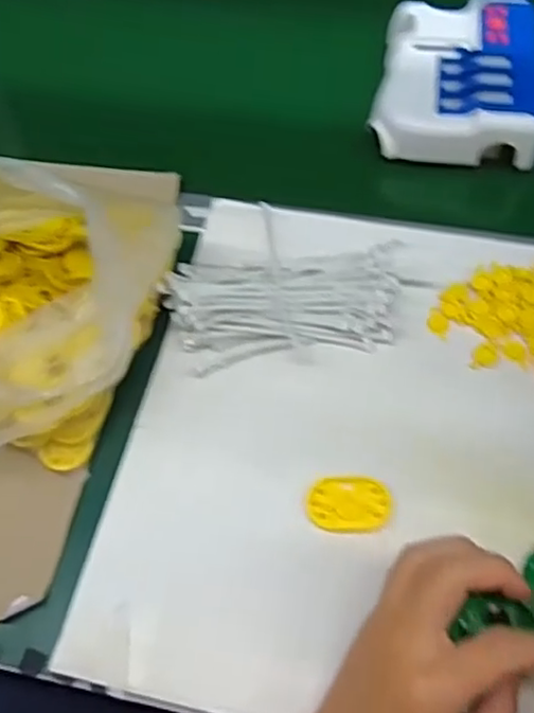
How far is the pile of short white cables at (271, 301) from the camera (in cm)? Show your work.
Edge pixels: (171, 322), (403, 287)
Real span ≈ 18.4 cm
Span in the image = √((403 - 171)² + (322 - 287)²) = 235 px
Focal length ≈ 680 px
Distance from the camera = focal length × real span / span in the image = 680 × 18.4 / 235 = 53.2 cm
